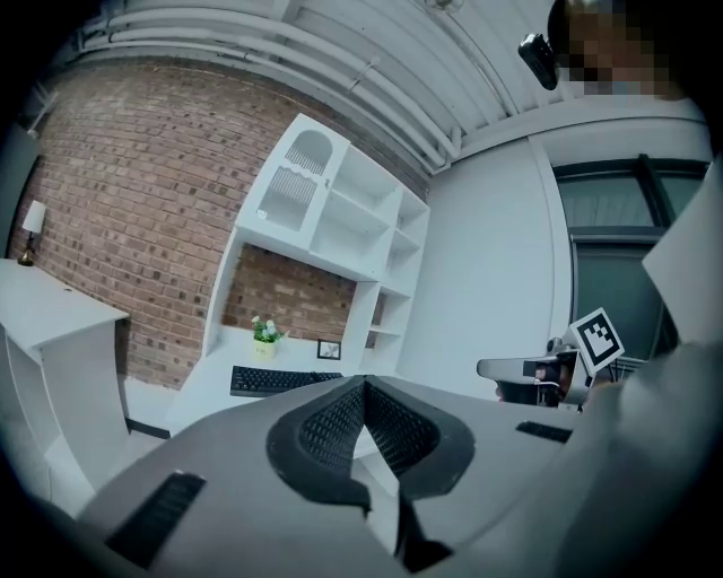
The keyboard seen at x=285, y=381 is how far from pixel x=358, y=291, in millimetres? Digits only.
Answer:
656
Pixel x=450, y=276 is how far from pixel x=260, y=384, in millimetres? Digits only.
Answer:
1310
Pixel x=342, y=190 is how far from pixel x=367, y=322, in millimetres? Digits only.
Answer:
827
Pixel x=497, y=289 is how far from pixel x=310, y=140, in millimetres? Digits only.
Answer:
1336
